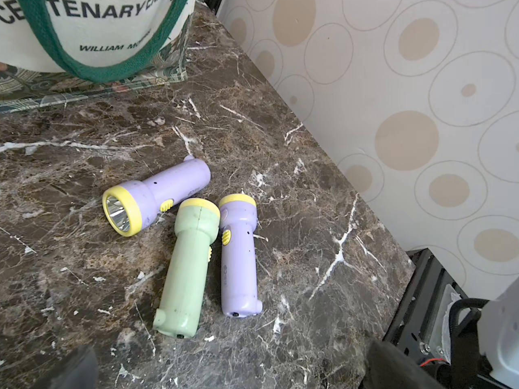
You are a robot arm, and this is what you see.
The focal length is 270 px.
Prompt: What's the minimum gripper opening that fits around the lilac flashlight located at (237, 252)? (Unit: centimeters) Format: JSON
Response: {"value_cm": 3.5}

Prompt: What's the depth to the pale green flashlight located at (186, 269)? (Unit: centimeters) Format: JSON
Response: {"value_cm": 24.7}

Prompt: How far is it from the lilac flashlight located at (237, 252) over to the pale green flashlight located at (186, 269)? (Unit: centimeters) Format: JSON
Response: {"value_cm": 5.9}

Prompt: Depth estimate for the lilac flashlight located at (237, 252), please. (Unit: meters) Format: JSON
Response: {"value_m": 0.282}

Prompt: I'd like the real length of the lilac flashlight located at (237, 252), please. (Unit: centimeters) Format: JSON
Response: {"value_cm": 12.2}

